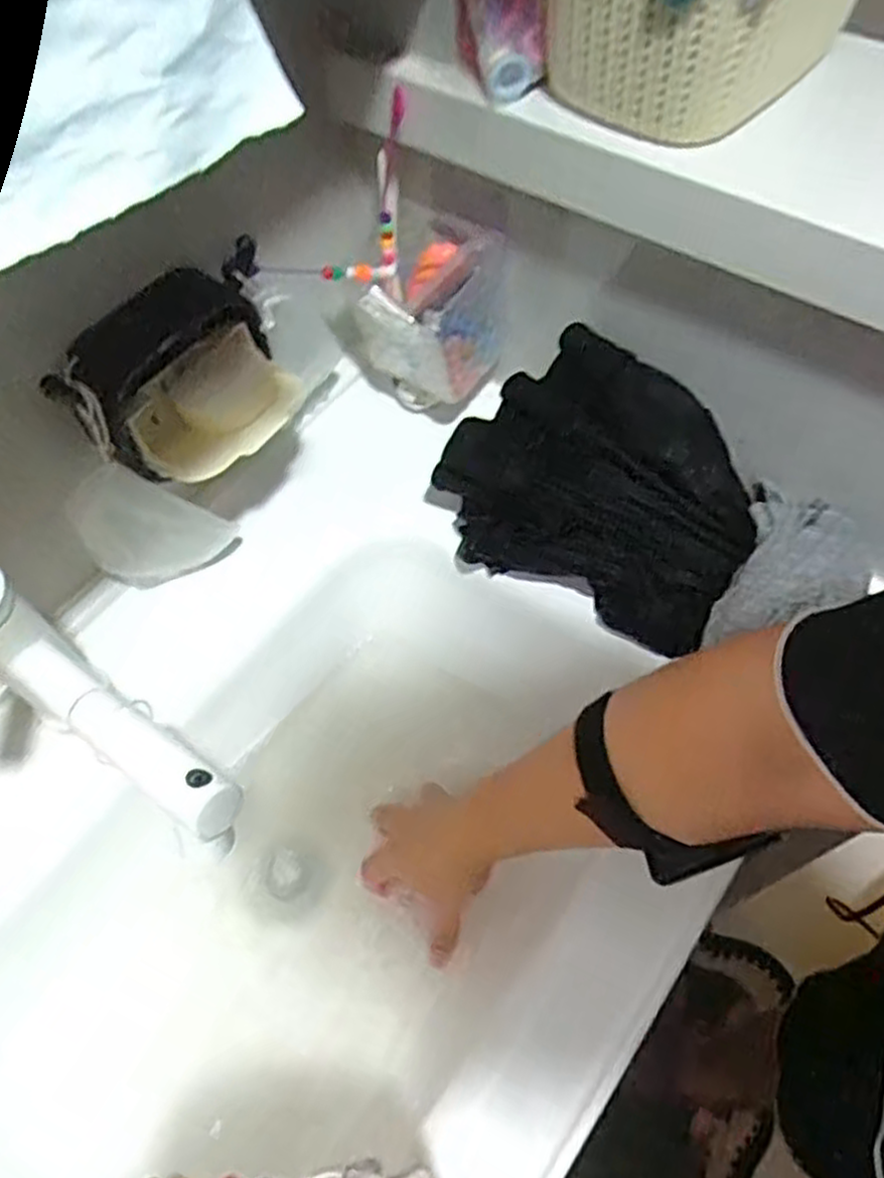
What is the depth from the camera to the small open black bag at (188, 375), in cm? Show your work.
Edge pixels: (45, 396), (255, 244)
True span across the line of sight ≈ 16.4 cm
Apparent span = sqrt((255 - 45)^2 + (396 - 244)^2) = 259 px
Focal length ≈ 770 px
Distance = focal length * true span / apparent span = 770 * 16.4 / 259 = 48.8 cm
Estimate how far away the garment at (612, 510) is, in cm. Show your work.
Edge pixels: (454, 428), (731, 584)
True span across the line of sight ≈ 22.4 cm
Apparent span = sqrt((731 - 454)^2 + (584 - 428)^2) = 318 px
Distance = focal length * true span / apparent span = 770 * 22.4 / 318 = 54.2 cm
